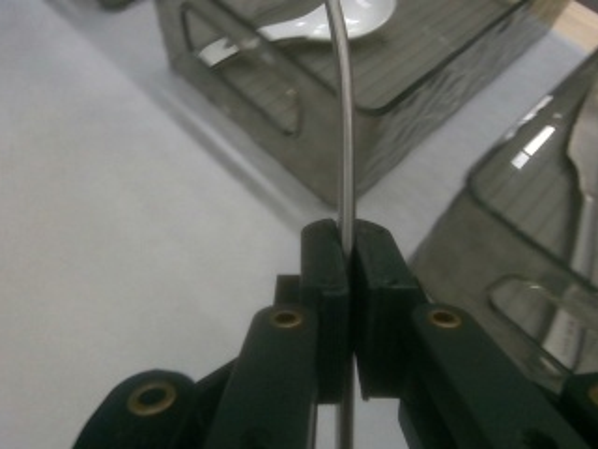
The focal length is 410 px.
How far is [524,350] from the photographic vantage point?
16.8 cm

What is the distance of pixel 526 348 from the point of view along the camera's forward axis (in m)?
0.166

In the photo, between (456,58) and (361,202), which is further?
(361,202)

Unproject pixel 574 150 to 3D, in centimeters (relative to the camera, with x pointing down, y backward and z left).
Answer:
(-4.6, -24.6, -17.0)

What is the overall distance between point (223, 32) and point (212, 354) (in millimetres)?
143

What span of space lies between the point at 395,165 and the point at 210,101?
115 millimetres

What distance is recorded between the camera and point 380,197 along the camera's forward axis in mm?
225

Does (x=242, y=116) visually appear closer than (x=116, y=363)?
No

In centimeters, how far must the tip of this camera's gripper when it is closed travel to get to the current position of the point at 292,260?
9.3

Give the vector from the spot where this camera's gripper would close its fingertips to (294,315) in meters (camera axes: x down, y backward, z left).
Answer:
(0.009, 0.044, 0.012)

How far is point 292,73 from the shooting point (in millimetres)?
164

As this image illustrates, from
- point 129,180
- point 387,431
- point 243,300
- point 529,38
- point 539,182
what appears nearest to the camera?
point 387,431

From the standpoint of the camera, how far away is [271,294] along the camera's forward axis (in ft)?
0.634

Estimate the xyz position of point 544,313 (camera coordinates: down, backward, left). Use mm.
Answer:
(44, -197, -121)

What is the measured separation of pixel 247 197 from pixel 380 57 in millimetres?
143

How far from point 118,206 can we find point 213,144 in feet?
0.201

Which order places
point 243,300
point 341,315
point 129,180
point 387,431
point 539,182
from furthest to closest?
point 539,182, point 129,180, point 243,300, point 387,431, point 341,315

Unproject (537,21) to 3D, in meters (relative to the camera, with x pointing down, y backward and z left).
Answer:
(-0.130, -0.255, -0.152)

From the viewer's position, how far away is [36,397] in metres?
0.165

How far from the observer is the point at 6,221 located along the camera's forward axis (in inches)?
7.84

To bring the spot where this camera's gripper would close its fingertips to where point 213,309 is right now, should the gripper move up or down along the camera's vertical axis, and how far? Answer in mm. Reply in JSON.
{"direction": "down", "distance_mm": 33}

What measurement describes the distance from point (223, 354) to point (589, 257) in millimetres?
199

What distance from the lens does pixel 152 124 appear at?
234mm

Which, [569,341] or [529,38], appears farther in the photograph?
[529,38]

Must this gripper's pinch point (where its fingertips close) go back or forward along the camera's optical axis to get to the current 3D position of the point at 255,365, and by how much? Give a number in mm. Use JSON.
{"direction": "back", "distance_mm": 56}

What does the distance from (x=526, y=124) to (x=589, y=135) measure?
0.131 metres

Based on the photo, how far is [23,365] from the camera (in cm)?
17.0
